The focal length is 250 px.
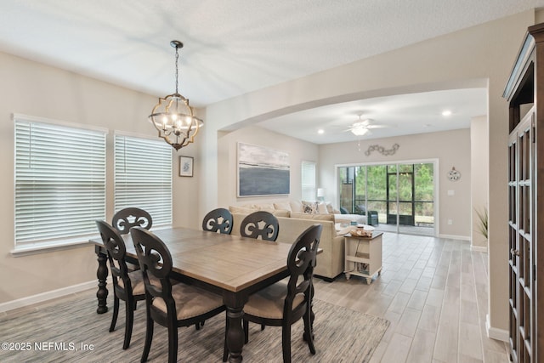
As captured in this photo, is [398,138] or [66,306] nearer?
[66,306]

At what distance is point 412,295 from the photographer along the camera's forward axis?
3.11 metres

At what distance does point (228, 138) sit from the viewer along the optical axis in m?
4.70

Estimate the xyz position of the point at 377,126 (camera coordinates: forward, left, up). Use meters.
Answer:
(5.70, -2.40, 1.25)

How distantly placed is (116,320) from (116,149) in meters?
2.32

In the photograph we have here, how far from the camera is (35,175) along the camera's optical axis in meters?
2.93

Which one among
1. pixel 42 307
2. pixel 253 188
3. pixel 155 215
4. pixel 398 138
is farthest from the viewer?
pixel 398 138

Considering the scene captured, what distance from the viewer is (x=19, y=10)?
6.80 ft

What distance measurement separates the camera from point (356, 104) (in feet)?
14.4

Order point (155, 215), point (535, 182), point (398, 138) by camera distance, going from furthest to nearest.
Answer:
1. point (398, 138)
2. point (155, 215)
3. point (535, 182)

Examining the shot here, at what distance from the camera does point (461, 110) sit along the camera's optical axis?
473 centimetres

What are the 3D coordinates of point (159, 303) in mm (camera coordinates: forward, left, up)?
(1803, 808, -878)

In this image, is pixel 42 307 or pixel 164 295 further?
pixel 42 307

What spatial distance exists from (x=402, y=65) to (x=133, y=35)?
270 centimetres

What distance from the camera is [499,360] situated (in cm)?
195

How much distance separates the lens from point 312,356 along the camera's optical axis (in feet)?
6.54

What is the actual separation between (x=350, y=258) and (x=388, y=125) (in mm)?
3717

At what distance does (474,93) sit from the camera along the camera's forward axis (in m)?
3.86

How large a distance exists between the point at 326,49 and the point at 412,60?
87 cm

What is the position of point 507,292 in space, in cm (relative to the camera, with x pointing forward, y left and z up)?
(215, -201, -94)

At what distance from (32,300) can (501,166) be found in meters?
5.01

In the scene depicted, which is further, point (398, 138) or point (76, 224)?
point (398, 138)

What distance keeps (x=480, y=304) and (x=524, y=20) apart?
285 cm
